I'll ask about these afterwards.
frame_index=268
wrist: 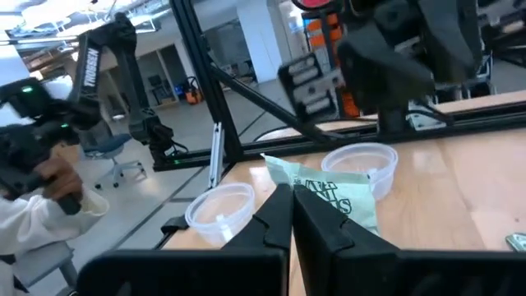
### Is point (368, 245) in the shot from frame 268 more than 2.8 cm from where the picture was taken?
yep

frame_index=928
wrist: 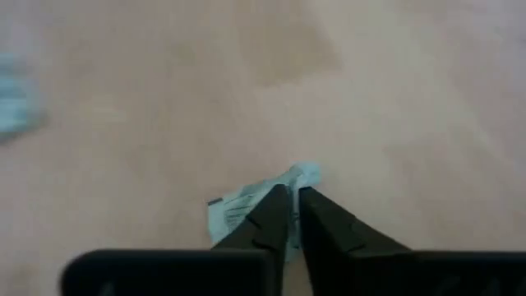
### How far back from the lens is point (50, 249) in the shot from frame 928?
10.9 cm

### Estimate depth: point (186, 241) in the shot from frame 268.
41.2 cm

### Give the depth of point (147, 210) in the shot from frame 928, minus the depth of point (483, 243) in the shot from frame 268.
-14.8 cm

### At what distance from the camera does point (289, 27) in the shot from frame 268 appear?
465.3 cm

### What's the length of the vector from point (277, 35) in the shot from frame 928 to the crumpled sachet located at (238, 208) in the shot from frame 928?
10.2 cm

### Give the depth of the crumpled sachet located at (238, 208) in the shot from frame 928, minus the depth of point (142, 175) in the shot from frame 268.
-341.0 cm

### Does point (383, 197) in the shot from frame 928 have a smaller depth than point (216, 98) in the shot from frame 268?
yep

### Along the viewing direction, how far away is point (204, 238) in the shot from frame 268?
37.5 cm

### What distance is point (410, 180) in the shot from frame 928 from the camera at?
11.5 cm

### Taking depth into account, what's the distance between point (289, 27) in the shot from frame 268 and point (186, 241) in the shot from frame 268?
485.2 cm

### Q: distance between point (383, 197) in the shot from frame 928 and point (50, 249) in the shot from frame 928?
14.1 cm

